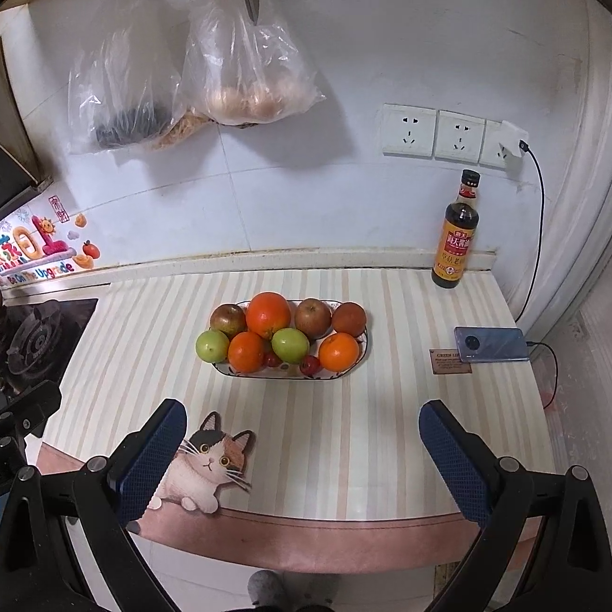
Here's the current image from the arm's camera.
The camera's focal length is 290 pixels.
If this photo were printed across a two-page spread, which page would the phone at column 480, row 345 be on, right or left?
right

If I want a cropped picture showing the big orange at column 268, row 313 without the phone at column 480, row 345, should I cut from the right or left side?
right

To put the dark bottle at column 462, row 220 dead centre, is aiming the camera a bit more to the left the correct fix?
no

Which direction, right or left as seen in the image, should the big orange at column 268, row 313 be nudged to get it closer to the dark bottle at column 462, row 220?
right

